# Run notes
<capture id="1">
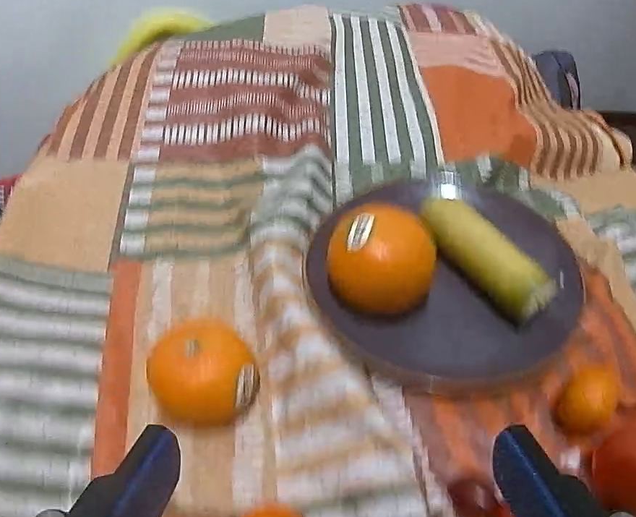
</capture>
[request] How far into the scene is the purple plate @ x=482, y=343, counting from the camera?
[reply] 25.4 cm
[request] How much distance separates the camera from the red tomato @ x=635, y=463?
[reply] 15.1 cm
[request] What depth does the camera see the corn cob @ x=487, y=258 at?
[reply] 27.2 cm
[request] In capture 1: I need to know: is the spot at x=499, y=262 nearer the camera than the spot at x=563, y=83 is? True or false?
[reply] True
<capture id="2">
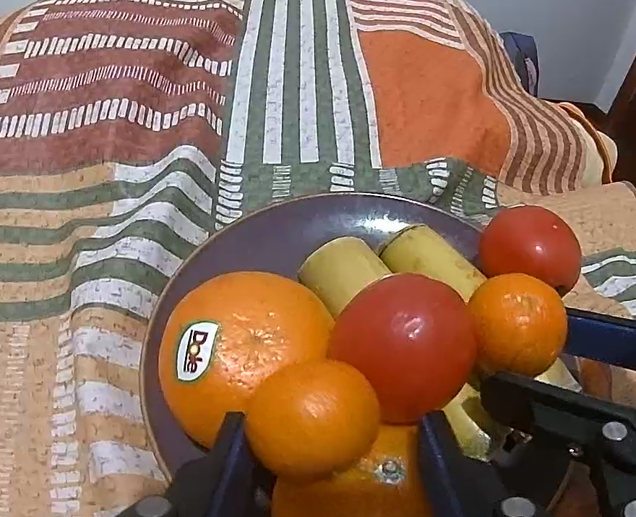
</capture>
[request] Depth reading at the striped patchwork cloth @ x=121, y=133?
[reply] 24.8 cm
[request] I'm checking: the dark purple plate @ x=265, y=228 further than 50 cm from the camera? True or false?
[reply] False
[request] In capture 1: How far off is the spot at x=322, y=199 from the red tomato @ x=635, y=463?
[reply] 28.4 cm
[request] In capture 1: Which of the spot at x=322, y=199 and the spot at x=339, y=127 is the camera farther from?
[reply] The spot at x=339, y=127
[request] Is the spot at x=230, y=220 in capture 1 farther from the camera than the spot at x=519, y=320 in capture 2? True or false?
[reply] True
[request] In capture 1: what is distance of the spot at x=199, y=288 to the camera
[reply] 31.4 cm
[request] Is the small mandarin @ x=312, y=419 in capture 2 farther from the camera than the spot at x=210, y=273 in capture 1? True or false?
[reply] False
